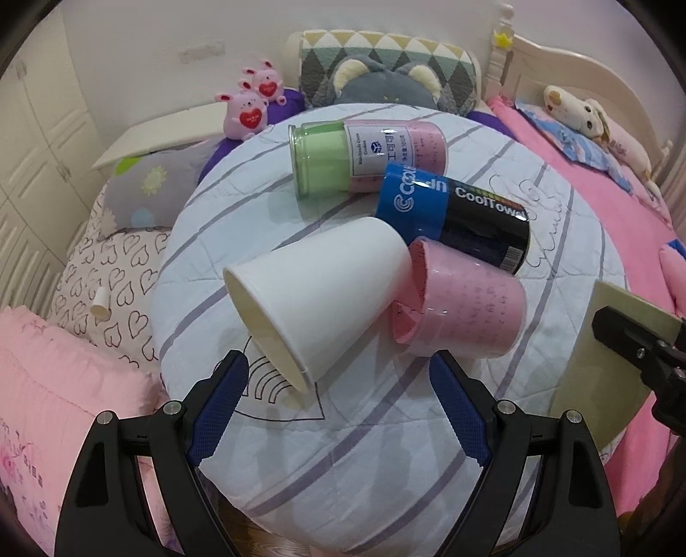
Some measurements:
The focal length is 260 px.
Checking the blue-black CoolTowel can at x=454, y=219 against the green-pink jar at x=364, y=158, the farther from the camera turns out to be the green-pink jar.
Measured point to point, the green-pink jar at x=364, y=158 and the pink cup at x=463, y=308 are 5.2 inches apart.
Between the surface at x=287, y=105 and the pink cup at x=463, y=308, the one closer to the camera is the pink cup at x=463, y=308.
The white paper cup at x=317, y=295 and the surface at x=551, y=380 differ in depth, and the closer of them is the white paper cup at x=317, y=295.
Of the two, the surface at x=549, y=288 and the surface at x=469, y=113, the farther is the surface at x=469, y=113.
